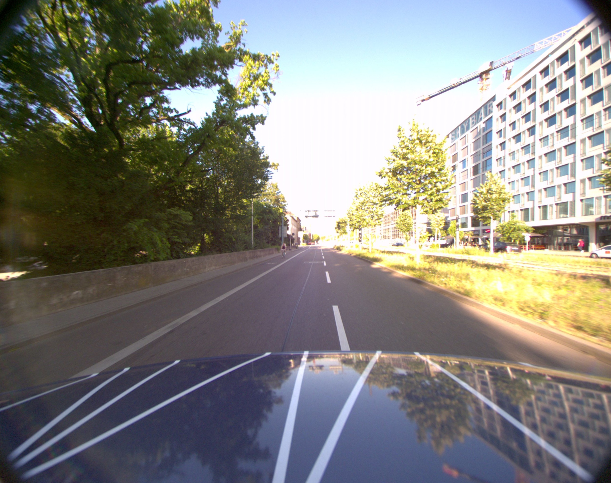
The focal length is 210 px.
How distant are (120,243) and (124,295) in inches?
75.7

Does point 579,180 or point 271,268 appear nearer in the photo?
point 271,268

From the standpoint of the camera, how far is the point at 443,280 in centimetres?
717

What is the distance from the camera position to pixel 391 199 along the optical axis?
1116cm

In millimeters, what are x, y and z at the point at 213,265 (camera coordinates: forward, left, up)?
(11464, 4980, -1134)

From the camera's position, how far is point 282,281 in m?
9.22

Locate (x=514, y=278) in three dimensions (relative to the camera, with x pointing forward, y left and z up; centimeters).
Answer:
(735, -711, -120)

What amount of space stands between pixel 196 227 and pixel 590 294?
1512cm

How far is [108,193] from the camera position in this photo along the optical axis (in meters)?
6.51

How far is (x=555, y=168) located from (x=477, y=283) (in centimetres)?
4481

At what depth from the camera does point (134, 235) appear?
290 inches

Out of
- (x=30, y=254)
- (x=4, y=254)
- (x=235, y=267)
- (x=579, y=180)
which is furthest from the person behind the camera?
(x=579, y=180)

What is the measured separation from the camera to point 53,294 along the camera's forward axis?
15.0 ft

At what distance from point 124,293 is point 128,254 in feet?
6.18

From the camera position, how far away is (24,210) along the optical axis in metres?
5.27

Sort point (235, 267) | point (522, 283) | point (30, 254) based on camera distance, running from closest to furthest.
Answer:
1. point (30, 254)
2. point (522, 283)
3. point (235, 267)

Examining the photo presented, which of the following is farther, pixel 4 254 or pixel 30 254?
pixel 30 254

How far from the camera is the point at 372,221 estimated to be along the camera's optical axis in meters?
20.9

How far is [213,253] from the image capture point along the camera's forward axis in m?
13.9

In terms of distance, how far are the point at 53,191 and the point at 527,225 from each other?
47657 mm

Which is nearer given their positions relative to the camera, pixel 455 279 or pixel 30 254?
pixel 30 254

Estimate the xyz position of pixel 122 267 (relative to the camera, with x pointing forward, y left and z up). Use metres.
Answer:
(7.38, 6.35, -0.82)

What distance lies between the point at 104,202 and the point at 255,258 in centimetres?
1272
